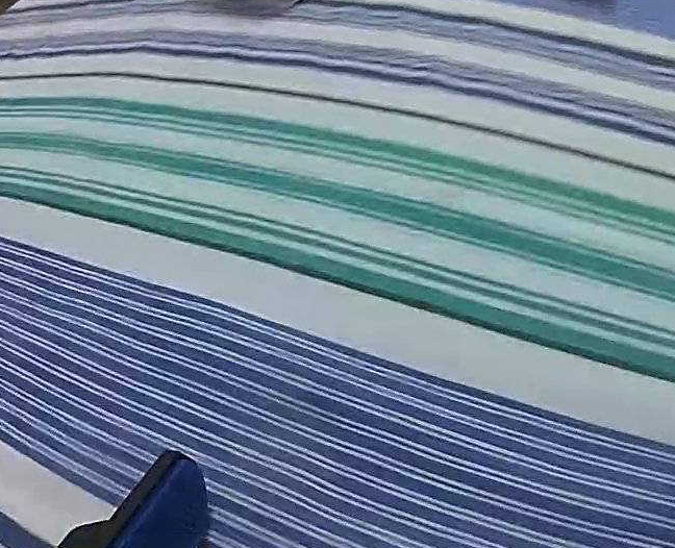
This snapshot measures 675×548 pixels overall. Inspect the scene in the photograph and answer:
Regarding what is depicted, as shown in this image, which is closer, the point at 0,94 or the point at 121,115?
the point at 121,115

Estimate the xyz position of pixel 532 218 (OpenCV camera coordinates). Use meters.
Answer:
(0.048, -0.014, 0.153)

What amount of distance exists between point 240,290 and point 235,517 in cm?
5.6

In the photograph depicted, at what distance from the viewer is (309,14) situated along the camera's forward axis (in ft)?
0.75

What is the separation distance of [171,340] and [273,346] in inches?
1.03

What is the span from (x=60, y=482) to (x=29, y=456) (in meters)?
0.01

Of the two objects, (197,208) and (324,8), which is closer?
(197,208)

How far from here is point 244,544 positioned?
0.12 metres

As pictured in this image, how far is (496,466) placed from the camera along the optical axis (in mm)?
117

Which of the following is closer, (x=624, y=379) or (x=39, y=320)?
(x=624, y=379)

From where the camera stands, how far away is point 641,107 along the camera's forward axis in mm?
173

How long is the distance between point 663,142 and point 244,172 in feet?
0.39

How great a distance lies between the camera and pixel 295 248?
15.9cm

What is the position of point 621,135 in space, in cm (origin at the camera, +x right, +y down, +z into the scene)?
(8.0, -4.0, 16.6)

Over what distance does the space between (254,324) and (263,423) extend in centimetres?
2.5

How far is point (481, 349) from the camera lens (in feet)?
0.44

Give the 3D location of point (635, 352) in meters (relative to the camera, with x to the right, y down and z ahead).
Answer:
(0.064, 0.017, 0.126)

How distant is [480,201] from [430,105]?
0.04 metres

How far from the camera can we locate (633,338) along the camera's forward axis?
0.420ft

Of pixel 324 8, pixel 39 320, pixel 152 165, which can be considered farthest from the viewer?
pixel 324 8

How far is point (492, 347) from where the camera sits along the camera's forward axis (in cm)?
13.3

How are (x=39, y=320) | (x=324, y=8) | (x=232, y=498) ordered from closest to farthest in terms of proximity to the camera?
(x=232, y=498) → (x=39, y=320) → (x=324, y=8)

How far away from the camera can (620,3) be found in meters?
0.21
